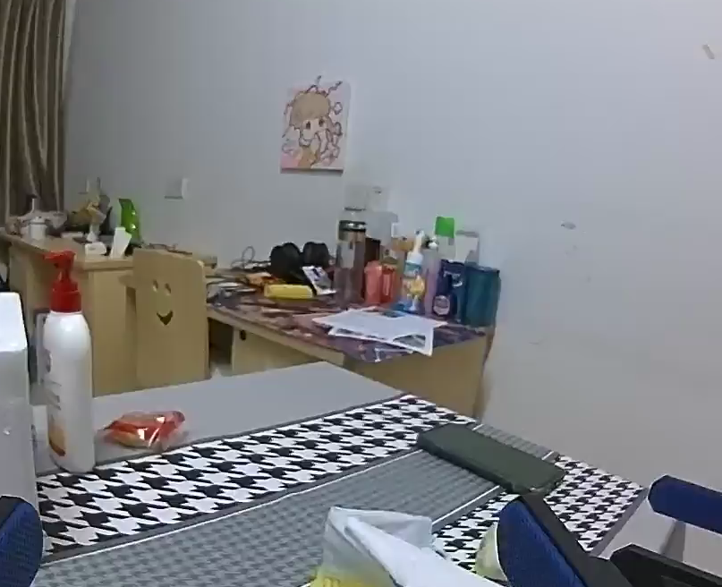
Could you work out the distance between the point at (354, 458) and the point at (187, 393)? I need it in mm. Leave out the unit.
=> 246
How far does the camera sit from the point at (354, 458)? I need it in mm. Leave out the unit.
=> 551
What's the camera depth reading for the point at (187, 393)? I need it in mm. Leave out the unit.
=> 665
Say how far the point at (22, 83) is from the point at (361, 191). I need it in mm. Leave out the unit.
=> 2955
